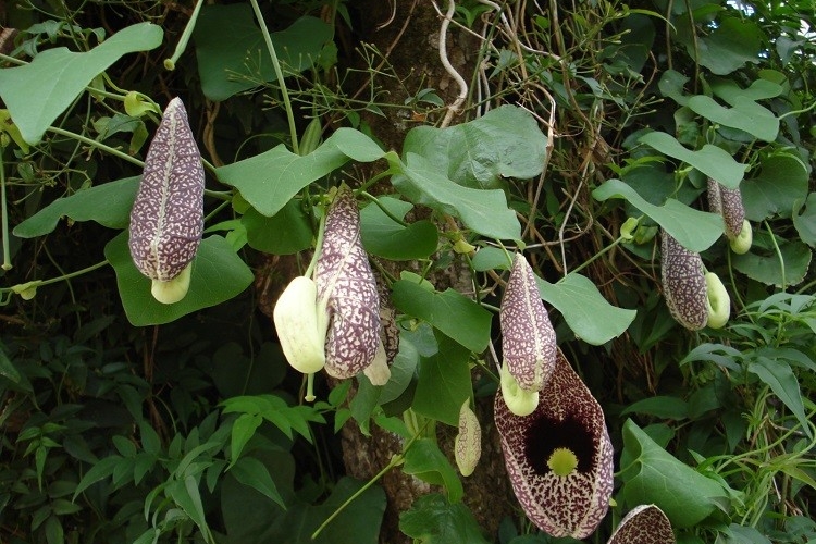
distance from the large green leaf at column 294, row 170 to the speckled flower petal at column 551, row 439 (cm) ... 19.6
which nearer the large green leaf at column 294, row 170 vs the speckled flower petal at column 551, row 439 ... large green leaf
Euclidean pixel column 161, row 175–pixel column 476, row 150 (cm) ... 18.1
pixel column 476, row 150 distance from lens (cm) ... 59.8
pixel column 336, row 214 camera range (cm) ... 49.5
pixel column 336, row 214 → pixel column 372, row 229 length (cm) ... 7.5
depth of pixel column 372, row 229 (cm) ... 56.9
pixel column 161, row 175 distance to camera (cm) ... 47.3
